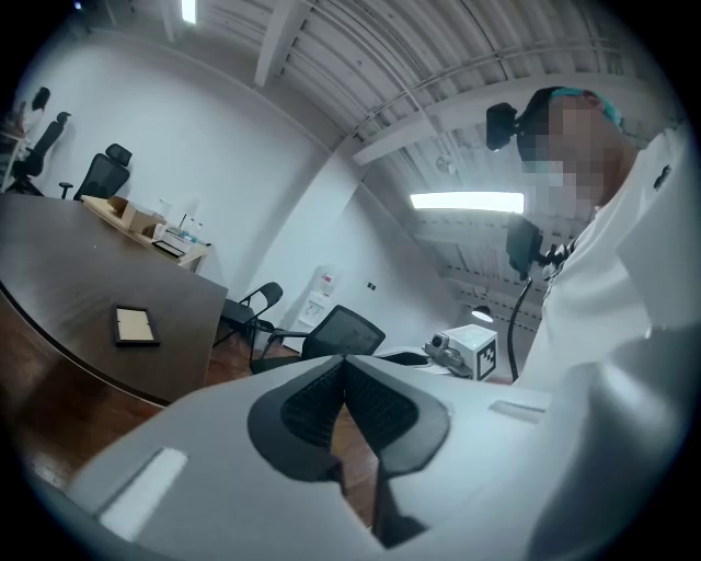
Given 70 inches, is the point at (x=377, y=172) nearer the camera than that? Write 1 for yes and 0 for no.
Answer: 0
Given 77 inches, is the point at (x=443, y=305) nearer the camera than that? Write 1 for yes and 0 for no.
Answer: 0
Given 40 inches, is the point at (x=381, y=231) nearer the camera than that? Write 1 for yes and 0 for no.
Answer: 0
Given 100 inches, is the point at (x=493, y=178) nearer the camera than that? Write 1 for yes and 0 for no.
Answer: 1
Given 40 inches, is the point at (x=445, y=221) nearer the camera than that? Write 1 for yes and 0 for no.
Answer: 0
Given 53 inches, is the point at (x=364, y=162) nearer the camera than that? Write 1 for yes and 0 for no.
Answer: 0
